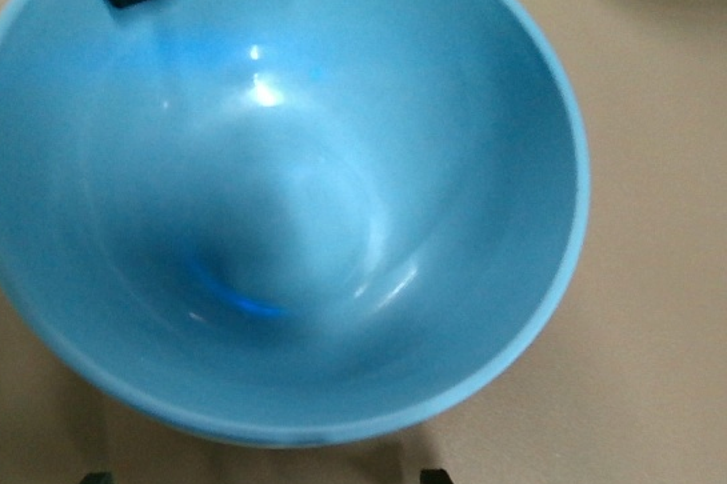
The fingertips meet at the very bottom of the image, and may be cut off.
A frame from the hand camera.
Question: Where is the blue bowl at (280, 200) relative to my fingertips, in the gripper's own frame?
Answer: 0.3 cm right, 8.8 cm up and 2.2 cm forward.

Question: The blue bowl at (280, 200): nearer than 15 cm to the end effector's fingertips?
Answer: Yes.

